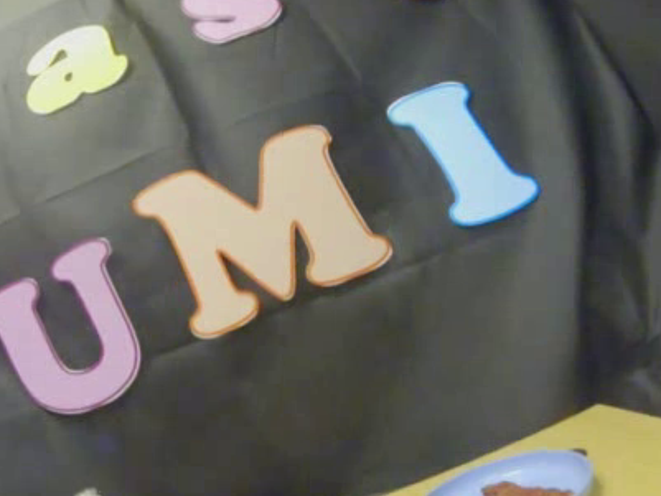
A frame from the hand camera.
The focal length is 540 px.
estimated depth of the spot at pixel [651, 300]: 31.5 inches
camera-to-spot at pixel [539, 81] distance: 35.8 inches
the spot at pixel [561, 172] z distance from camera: 33.8 inches
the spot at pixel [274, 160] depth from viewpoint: 36.5 inches
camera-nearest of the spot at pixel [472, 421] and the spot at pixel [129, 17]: The spot at pixel [472, 421]
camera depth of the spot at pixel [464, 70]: 37.4 inches
